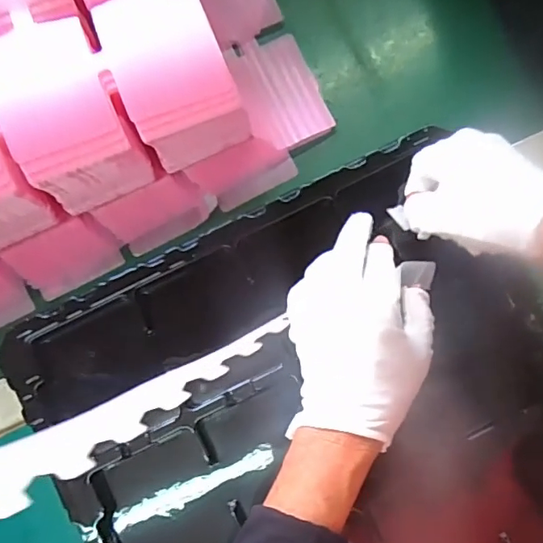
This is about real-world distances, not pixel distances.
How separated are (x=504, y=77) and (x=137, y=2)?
29.4cm

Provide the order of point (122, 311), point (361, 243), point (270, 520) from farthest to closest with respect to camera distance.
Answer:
point (122, 311) > point (361, 243) > point (270, 520)

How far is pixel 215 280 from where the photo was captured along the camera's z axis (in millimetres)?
388

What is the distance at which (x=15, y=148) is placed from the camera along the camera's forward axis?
1.219ft

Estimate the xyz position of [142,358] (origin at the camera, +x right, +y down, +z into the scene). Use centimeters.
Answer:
(-9.3, 6.5, 38.5)

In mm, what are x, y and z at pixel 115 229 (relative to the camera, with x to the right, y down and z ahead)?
(-126, -33, 444)

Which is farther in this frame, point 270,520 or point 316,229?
point 316,229

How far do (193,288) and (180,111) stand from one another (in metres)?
0.124

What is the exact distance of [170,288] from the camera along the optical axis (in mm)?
385

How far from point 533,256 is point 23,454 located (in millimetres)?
260

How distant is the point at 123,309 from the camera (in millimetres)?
381

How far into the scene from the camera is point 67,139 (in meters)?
0.371

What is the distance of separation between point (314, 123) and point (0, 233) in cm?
25.8

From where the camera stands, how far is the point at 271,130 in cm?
43.6

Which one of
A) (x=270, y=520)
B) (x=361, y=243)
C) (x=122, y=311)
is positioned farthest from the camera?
(x=122, y=311)

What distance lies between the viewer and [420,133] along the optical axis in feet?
1.242

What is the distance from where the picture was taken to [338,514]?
29.2 centimetres

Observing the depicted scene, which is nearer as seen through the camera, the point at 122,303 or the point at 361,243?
the point at 361,243

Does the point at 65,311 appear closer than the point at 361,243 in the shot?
No

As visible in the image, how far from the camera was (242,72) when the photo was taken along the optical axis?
45.3cm

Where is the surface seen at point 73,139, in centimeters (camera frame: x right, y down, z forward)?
(-13.2, -8.8, 37.2)

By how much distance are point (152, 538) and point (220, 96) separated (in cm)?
31.9

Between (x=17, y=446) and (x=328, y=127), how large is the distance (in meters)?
0.344
